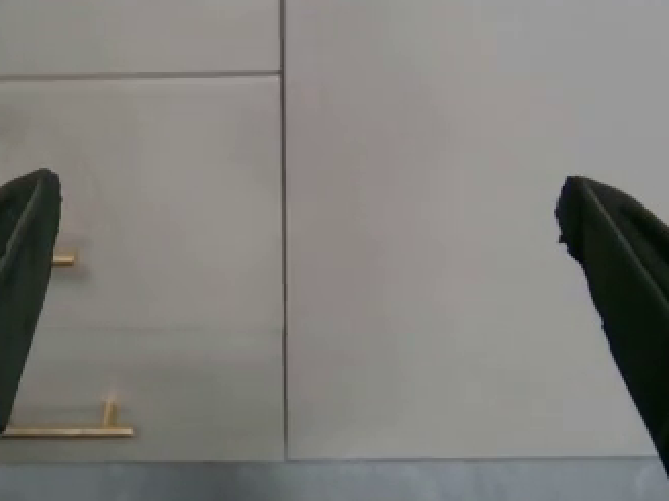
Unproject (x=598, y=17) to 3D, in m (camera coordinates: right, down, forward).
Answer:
(0.126, -0.112, 0.326)

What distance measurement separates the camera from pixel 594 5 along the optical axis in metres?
0.321

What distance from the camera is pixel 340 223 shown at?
0.421 metres

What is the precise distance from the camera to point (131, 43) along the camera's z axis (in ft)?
1.030

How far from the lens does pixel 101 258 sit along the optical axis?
0.427 m

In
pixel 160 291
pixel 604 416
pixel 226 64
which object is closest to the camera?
pixel 226 64

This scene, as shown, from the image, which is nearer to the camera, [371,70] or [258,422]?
[371,70]

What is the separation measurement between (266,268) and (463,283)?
0.138m

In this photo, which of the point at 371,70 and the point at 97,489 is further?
the point at 97,489

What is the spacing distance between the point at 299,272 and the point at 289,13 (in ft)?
0.632

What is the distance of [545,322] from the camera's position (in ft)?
1.718

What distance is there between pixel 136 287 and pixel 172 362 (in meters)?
0.100

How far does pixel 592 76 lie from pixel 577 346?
0.270 m

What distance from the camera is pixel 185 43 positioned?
1.040 feet

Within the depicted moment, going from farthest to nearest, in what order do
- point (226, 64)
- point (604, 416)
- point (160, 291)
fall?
point (604, 416), point (160, 291), point (226, 64)

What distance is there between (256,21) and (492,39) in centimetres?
11.6

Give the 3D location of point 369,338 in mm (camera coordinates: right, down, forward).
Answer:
(25, 67, 521)

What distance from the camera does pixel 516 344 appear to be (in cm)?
54.6

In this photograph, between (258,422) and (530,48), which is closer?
(530,48)

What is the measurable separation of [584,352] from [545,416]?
0.355ft

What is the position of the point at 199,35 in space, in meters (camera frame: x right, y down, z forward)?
(-0.066, -0.105, 0.314)

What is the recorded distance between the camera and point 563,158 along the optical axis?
0.396 meters

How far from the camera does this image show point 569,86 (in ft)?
1.170
